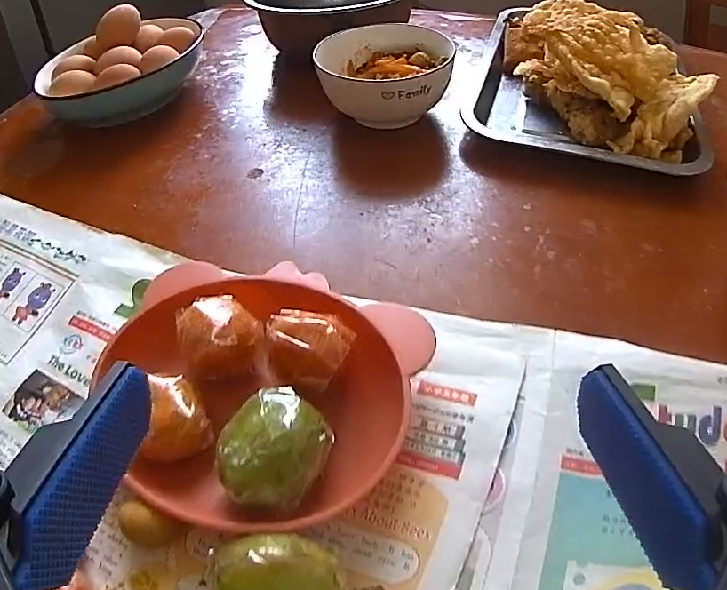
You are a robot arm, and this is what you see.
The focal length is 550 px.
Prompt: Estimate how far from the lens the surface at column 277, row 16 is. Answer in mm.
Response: 460 mm or so.

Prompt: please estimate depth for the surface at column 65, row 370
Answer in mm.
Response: Depth: 284 mm.

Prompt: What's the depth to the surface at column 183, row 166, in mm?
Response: Around 415 mm.

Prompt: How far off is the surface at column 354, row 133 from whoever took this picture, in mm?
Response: 428 mm.

